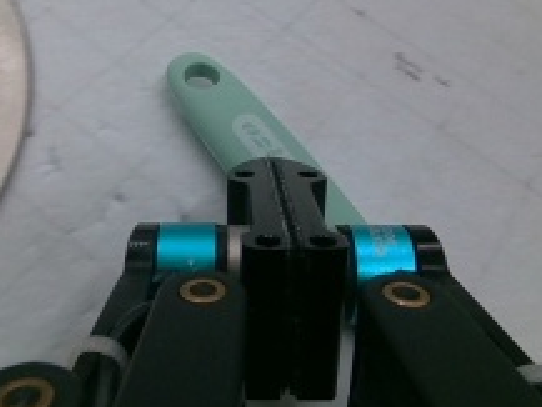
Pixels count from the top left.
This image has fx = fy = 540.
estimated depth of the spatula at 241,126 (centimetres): 11.1
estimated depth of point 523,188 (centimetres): 13.5
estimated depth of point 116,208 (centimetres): 11.1
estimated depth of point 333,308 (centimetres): 7.7
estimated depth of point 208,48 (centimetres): 13.6
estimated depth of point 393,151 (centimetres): 13.3
